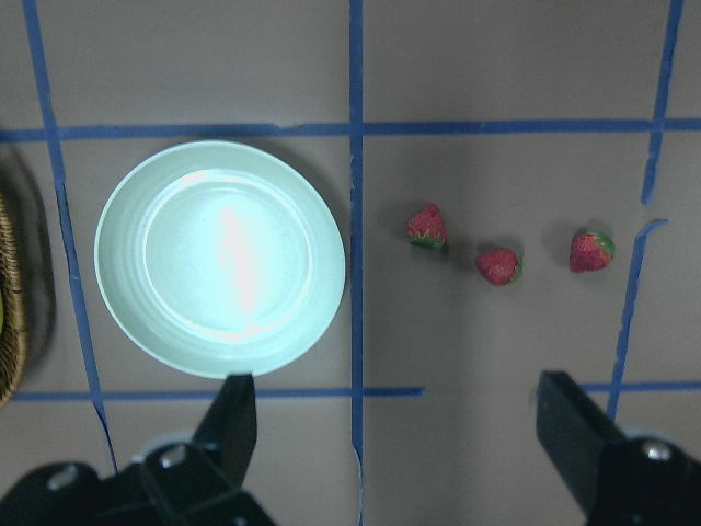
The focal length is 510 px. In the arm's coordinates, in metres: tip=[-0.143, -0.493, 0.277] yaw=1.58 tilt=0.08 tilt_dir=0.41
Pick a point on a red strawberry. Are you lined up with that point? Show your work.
Red strawberry: pixel (500, 265)
Where the gripper would land: (370, 217)
Error right in the image ≈ 0.101 m
Error up in the image ≈ -0.035 m
Image right, in the arm's axes = (cos(yaw), sin(yaw)) = (cos(1.58), sin(1.58)) = (-0.009, 1.000)
Image up, in the arm's axes = (-sin(yaw), cos(yaw)) = (-1.000, -0.009)
Move = error right × image right + error up × image up = 0.101 × (-0.009, 1.000) + (-0.035) × (-1.000, -0.009) = (0.034, 0.101) m
Target = tip + move = (-0.143, -0.493) + (0.034, 0.101) = (-0.109, -0.392) m
Length of the move = √(0.034² + 0.101²) = 0.107 m
Lined up (within 0.02 m)? 0.107 ≥ 0.02, so no
